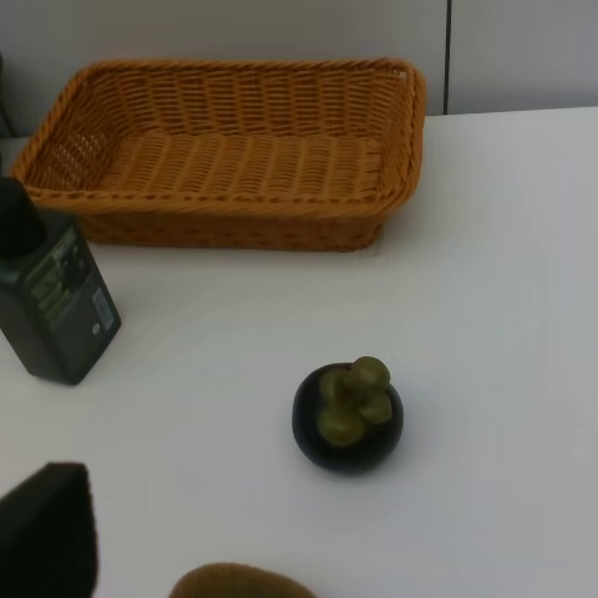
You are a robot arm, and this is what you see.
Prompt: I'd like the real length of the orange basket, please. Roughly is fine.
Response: 320 millimetres

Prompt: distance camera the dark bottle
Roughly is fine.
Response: 442 millimetres

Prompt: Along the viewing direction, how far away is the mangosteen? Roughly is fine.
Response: 404 millimetres

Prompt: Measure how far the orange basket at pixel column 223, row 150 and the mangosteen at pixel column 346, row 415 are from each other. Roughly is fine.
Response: 356 millimetres

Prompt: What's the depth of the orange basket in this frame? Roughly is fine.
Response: 679 millimetres

